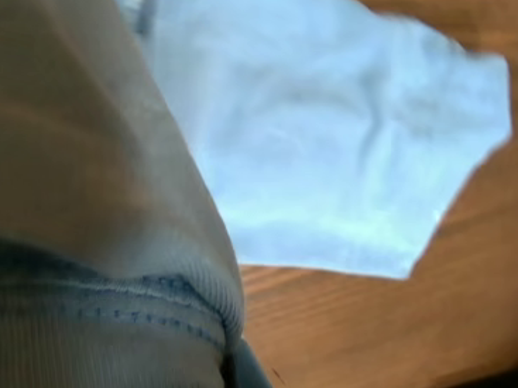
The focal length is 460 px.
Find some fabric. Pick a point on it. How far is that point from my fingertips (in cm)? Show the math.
Where the fingertips would meet: pixel (207, 356), depth ≈ 9.5 cm
Fabric: pixel (340, 109), depth ≈ 24.8 cm
Forward = object depth − fingertip depth = 24.8 − 9.5 = 15.3 cm
Right of the fingertips ≈ 7.1 cm
Down from the fingertips ≈ -8.0 cm
Distance = √(forward² + right² + down²) = √(15.3² + 7.1² + (-8.0)²) = 18.7 cm
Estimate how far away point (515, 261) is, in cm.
37.8
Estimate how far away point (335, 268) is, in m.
0.307
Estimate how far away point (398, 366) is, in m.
0.402
